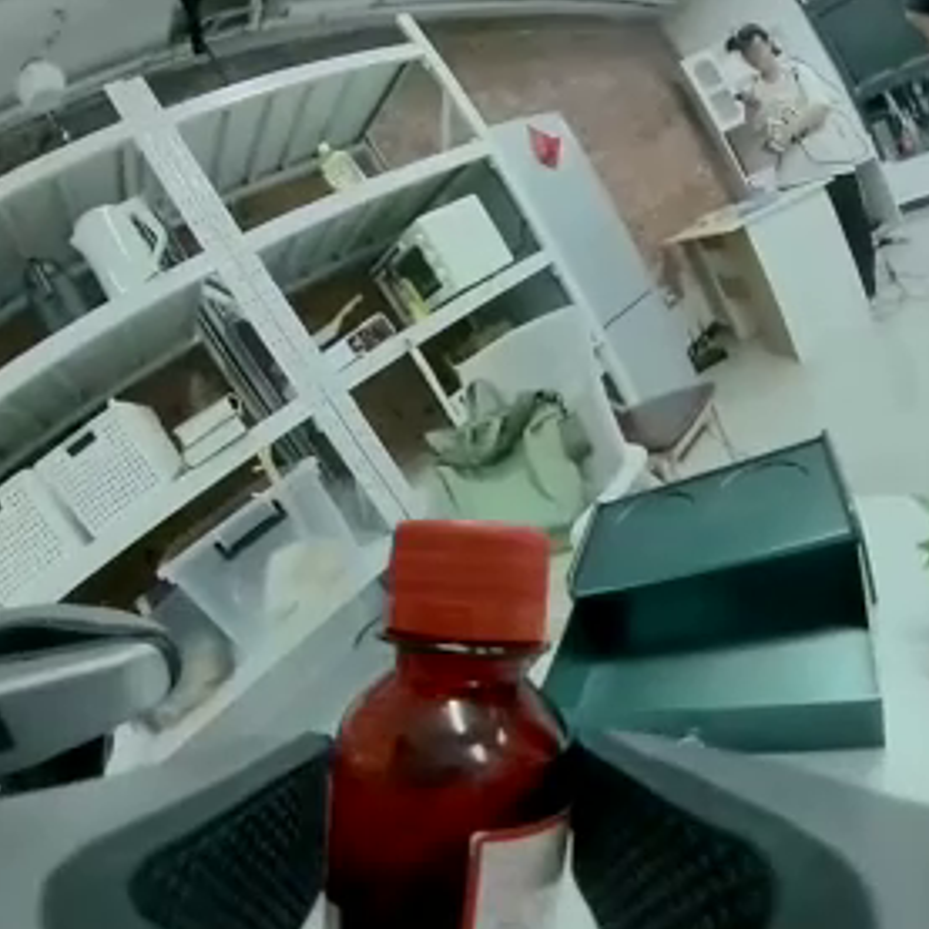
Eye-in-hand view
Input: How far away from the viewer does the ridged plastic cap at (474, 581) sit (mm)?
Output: roughly 96 mm
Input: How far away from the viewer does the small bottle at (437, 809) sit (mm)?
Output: roughly 88 mm
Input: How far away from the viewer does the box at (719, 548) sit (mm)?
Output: roughly 374 mm
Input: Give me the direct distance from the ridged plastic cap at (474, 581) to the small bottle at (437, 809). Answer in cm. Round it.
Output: roughly 5 cm
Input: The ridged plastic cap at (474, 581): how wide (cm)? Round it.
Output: roughly 3 cm
